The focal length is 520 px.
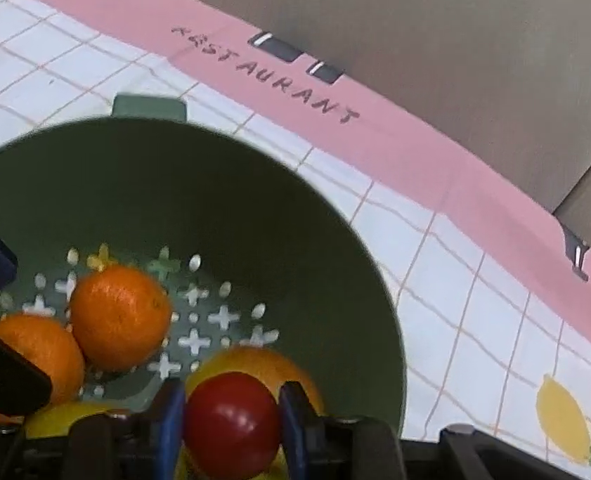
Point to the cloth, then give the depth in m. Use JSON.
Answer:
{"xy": [488, 302], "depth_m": 0.342}

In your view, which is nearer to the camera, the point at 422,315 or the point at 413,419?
the point at 413,419

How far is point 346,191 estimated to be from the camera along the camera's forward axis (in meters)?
0.351

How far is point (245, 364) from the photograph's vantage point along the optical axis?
0.205 meters

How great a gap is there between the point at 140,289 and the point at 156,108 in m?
0.078

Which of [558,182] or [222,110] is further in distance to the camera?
[558,182]

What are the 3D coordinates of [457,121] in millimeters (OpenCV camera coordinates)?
(143, -104, 441)

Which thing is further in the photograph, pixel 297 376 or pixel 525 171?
pixel 525 171

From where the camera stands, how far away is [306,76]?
419mm

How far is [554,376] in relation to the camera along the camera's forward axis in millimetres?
329

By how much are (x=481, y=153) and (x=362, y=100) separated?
119 mm

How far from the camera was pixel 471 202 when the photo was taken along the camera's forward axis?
0.383 metres

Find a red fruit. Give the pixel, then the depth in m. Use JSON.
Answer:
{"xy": [232, 427], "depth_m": 0.129}

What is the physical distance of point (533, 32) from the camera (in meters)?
0.391

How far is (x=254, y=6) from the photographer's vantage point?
45.5cm

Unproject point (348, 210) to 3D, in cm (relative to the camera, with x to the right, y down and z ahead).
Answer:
(3.4, -1.9, 34.1)

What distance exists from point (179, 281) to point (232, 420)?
0.480ft

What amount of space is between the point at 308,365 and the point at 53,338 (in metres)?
0.114

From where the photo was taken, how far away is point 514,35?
39.7cm
